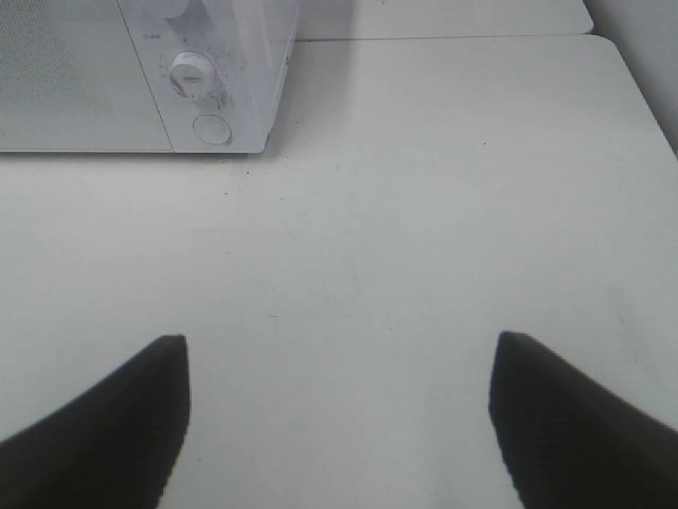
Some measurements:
<question>If the camera pans steadily, which direction, right or left, keeps the round white knob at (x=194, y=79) in view the longest?</question>
<answer>left</answer>
<question>Which direction, left or right, would you tug the round white knob to get it farther from the middle of the image?</question>
<answer>left</answer>
<question>The microwave at (x=102, y=74) never gets reached by a sideways scan starting at the image centre if the scan goes which way, right or left?</question>
<answer>right</answer>
